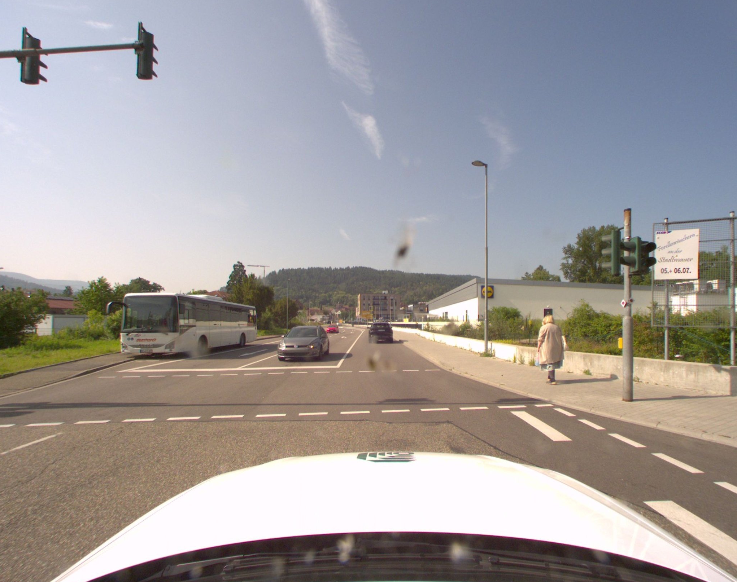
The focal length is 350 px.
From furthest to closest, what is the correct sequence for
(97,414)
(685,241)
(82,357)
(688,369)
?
(82,357) → (685,241) → (688,369) → (97,414)

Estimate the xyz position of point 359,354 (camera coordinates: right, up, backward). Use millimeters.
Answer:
(-391, -3056, -16628)

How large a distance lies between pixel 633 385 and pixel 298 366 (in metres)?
9.62

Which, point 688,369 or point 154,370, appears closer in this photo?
point 688,369

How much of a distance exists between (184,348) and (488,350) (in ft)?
45.4

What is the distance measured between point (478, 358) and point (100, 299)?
51403 millimetres

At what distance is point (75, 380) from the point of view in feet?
33.7

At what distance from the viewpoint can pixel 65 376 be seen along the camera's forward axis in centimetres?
1058

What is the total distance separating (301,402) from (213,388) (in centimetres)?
308

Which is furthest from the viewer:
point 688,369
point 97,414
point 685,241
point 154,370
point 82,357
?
point 82,357

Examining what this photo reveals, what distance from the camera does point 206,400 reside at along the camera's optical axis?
7.13 m

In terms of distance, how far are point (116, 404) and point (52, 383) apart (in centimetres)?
441

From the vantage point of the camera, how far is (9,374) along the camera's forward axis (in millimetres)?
10275

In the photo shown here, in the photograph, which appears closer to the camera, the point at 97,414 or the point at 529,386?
the point at 97,414

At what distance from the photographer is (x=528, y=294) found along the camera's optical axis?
54465 mm

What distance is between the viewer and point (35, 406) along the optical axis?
698 centimetres

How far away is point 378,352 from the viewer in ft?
59.3

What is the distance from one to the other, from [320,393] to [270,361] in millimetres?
7458

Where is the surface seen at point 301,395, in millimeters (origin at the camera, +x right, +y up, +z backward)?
(-1388, -2189, -7265)

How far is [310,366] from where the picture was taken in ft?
39.6

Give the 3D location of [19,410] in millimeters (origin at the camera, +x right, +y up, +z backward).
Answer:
(-6505, -2222, -6631)

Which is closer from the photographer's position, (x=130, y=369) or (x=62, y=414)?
(x=62, y=414)

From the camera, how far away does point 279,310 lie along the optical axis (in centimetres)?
5940
